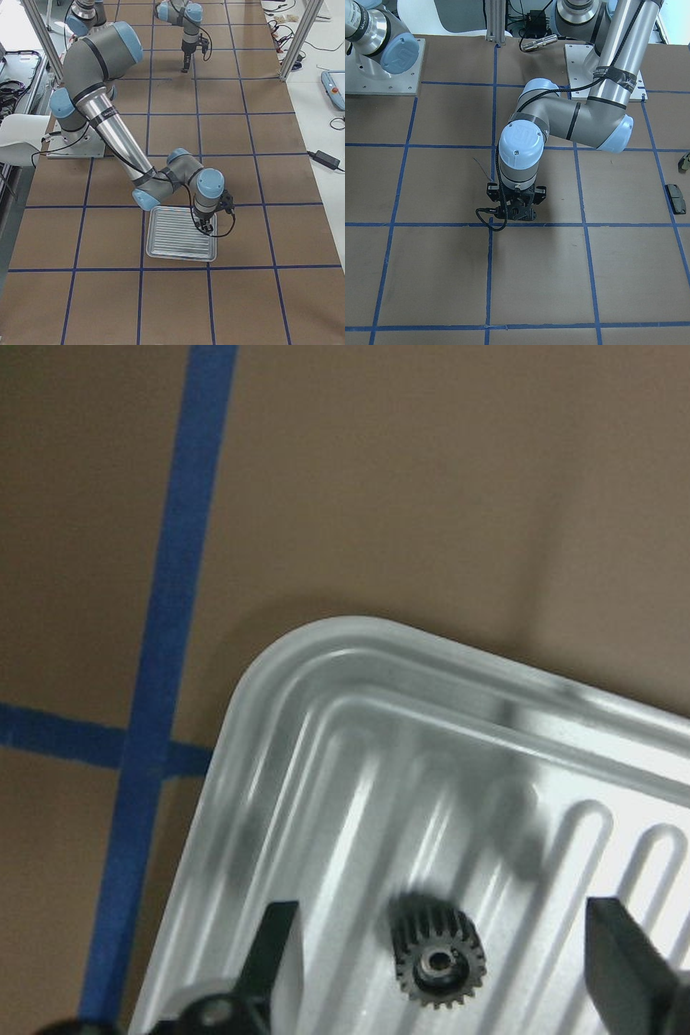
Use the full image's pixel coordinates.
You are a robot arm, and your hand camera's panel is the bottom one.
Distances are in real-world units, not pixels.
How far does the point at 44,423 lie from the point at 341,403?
0.064 m

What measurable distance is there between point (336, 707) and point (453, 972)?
0.225ft

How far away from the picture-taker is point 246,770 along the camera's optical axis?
15.8cm

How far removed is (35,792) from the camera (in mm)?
163

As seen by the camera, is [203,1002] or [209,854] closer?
[203,1002]

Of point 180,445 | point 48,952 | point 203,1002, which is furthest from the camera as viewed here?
point 48,952

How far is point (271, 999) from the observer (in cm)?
11.6

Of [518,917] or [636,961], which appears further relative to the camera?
[518,917]

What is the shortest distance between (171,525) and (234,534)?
0.014 m

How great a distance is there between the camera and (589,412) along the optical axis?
146mm

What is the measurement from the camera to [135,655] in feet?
0.516

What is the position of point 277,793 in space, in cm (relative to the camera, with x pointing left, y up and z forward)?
(1.6, -2.4, 16.0)

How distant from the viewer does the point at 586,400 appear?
0.146m

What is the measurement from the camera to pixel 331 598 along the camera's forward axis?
0.506 ft

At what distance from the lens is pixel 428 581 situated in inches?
6.03

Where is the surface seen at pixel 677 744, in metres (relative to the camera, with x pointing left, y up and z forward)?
(-0.079, -0.013, 0.155)

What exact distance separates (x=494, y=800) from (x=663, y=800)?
4.2cm
